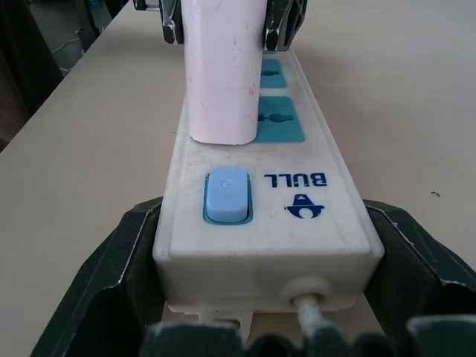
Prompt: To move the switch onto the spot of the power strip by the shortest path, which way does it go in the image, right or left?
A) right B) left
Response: A

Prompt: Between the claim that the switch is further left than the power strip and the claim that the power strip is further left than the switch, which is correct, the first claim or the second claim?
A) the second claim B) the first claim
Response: B

